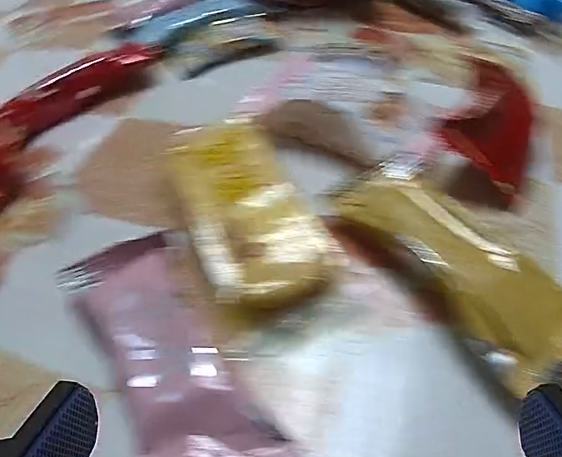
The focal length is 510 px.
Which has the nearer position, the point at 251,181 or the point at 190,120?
the point at 251,181

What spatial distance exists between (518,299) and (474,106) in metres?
0.081

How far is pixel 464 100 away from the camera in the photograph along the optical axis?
0.233 m

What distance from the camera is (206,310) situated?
0.527ft

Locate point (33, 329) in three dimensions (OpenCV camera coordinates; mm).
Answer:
(-85, 34, 158)

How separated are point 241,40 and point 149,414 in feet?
0.662

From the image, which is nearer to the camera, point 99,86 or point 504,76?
point 504,76

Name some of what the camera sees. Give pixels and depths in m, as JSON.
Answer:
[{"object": "gold foil packet", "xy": [469, 277], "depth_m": 0.143}, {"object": "yellow plastic packet", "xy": [246, 218], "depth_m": 0.164}, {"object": "long pale-pink plastic packet", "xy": [185, 387], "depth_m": 0.133}]

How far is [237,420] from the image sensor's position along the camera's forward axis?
0.127 meters

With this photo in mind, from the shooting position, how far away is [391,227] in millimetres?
161

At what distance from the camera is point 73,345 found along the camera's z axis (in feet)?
0.505

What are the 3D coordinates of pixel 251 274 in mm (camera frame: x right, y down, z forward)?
(-9, 14, 154)

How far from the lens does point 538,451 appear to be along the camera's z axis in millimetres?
94

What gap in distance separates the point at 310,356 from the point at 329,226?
2.00 inches

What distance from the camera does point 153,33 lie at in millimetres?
270

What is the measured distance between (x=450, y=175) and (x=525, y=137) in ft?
0.112

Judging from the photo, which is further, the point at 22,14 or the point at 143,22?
the point at 22,14

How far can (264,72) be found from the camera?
10.06 inches
